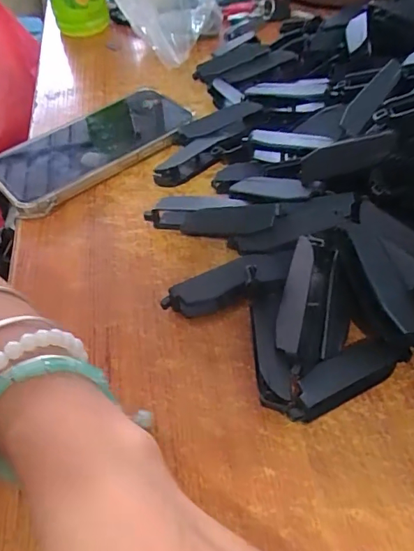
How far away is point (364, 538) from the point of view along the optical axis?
8.07 inches

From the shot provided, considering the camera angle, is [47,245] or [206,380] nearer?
[206,380]

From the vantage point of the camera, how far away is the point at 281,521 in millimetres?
211

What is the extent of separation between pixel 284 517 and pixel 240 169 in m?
0.232

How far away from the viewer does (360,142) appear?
0.275 metres

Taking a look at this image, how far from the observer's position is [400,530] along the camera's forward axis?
0.206 meters

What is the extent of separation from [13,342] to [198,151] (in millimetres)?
228

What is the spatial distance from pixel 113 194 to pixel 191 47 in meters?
0.228

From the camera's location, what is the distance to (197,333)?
0.276 metres

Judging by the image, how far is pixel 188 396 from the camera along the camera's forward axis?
252 mm

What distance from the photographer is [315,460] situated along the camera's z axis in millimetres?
228

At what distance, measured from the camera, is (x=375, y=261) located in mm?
261

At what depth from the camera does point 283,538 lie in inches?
8.13

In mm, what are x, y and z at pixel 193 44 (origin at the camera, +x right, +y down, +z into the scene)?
(-14, -242, 497)

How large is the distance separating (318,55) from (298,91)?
84 mm

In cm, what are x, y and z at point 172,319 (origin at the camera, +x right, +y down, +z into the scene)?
(-2.1, 2.6, 28.4)

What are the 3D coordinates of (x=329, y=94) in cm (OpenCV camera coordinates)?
(10.0, -14.8, 39.0)

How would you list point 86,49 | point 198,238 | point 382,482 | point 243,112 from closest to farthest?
1. point 382,482
2. point 198,238
3. point 243,112
4. point 86,49

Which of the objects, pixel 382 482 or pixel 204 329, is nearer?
pixel 382 482

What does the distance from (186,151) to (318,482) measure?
0.833 feet

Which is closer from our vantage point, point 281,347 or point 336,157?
point 281,347

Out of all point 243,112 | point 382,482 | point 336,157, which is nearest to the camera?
point 382,482

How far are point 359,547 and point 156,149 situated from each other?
0.308 meters
